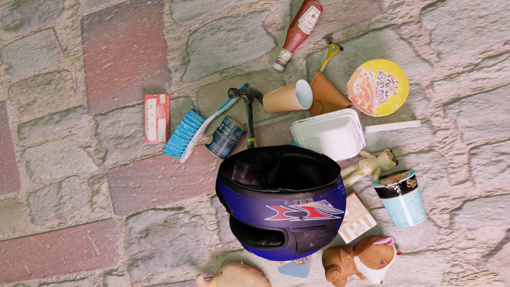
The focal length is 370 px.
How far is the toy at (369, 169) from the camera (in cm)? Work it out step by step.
Opposite edges: (340, 173), (398, 161)
Actual size across the line of sight ≈ 15.4 cm
Size in pixels = √((398 − 340)² + (173 − 161)²) = 59 px
Distance from the camera = focal length × actual size / size in pixels = 370 × 15.4 / 59 = 96.6 cm
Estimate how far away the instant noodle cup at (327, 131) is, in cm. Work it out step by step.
Opposite edges: (297, 144), (362, 128)
Actual size across the line of sight ≈ 17.3 cm
Size in pixels = √((362 − 297)² + (144 − 128)²) = 67 px
Distance from the camera = focal length × actual size / size in pixels = 370 × 17.3 / 67 = 95.5 cm
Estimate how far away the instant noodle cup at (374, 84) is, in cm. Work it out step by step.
Opposite edges: (346, 87), (409, 88)
Actual size across the line of sight ≈ 15.9 cm
Size in pixels = √((409 − 346)² + (88 − 87)²) = 63 px
Distance from the camera = focal length × actual size / size in pixels = 370 × 15.9 / 63 = 93.4 cm
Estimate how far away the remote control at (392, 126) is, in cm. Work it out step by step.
Opposite edges: (364, 130), (420, 122)
Actual size across the line of sight ≈ 14.6 cm
Size in pixels = √((420 − 364)² + (130 − 122)²) = 57 px
Distance from the camera = focal length × actual size / size in pixels = 370 × 14.6 / 57 = 94.8 cm
